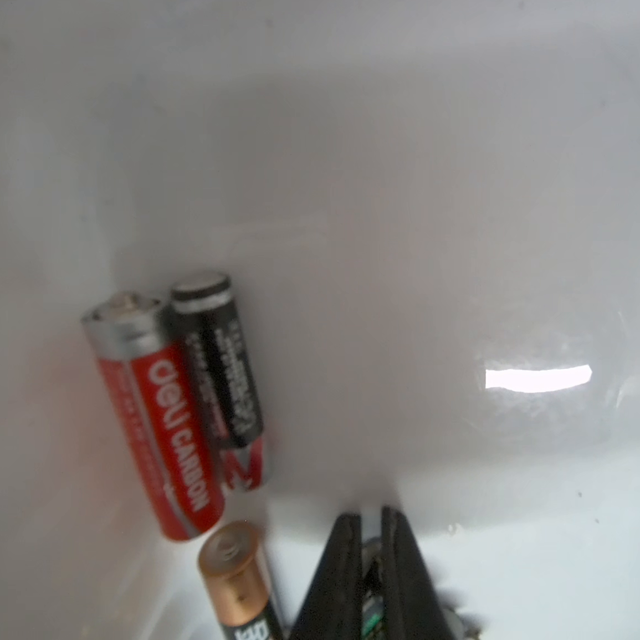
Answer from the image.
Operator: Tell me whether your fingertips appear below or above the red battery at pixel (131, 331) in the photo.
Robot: Below
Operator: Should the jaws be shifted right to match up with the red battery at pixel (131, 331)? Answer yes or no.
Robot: No
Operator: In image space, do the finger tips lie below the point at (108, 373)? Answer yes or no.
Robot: Yes
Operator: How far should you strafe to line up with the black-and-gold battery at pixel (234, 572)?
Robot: Left 3 centimeters
